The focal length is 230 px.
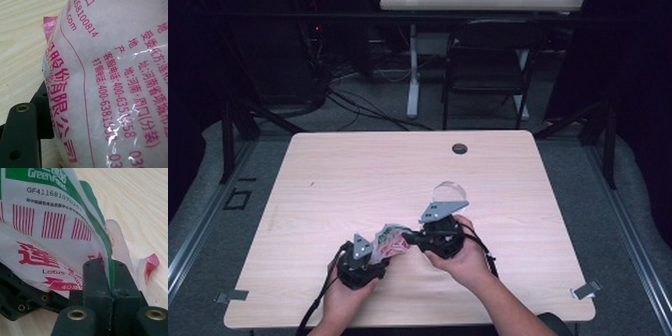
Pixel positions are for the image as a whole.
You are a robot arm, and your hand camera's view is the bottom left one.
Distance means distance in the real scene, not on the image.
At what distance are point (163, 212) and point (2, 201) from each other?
0.827ft

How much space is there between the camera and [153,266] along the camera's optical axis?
249 mm

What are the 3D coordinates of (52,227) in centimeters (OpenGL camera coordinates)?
(-1.3, 1.0, -9.5)

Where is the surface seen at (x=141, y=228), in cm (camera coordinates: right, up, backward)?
(7.1, 2.9, -28.8)

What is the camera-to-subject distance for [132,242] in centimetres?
27.6

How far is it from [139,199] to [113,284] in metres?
0.258

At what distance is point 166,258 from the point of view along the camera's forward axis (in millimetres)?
256

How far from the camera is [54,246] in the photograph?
0.105 meters

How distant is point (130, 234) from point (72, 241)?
192 millimetres

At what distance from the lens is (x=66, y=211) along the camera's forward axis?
0.296 feet

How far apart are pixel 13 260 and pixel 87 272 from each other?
0.053 m

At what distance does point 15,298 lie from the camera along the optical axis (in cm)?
18.4

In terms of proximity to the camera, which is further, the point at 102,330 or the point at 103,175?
the point at 103,175

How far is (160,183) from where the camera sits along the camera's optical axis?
338 millimetres

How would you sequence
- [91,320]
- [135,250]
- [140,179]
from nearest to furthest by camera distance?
[91,320]
[135,250]
[140,179]

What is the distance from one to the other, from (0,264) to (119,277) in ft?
0.379

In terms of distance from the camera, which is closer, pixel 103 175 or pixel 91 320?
pixel 91 320

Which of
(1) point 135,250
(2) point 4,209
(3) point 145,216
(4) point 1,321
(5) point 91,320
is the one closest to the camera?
(5) point 91,320

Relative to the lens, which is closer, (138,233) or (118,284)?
(118,284)

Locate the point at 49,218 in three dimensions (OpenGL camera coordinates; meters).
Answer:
(-0.014, 0.013, -0.093)

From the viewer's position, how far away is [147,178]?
34.9 cm

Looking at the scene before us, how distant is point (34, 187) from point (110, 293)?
1.84 inches

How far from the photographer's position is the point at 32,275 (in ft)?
0.472
